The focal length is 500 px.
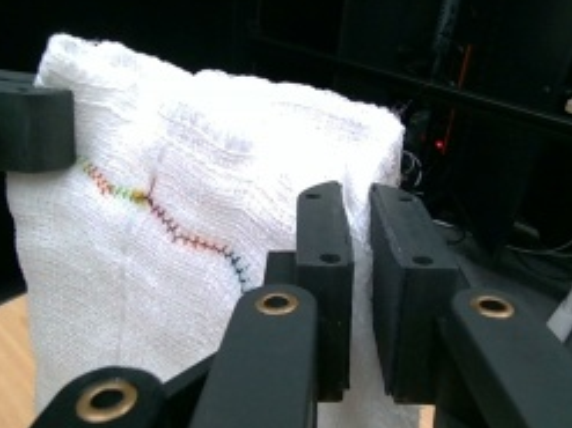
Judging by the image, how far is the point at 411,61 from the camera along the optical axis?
187.2 centimetres

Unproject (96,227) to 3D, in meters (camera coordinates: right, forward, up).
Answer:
(-0.061, 0.164, -0.004)

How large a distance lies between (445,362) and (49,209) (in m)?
0.139

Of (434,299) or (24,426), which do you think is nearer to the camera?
(434,299)

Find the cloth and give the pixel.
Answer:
(172, 234)

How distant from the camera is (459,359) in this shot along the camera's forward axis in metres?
0.067

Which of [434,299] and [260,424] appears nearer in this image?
[260,424]

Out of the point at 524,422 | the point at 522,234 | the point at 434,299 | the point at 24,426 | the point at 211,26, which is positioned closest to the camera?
the point at 524,422

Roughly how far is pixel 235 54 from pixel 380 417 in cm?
140.3

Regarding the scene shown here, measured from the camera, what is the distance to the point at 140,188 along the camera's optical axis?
16.0 cm

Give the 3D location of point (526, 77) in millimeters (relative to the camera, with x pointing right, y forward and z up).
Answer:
(718, 1453, 407)

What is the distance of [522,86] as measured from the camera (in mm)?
1478

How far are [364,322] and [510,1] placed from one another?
1.736m

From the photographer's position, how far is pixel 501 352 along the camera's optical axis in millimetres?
61

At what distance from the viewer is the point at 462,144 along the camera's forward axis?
1887mm

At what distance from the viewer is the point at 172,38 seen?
1341mm

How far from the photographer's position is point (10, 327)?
0.539 metres

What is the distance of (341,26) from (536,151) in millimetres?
666
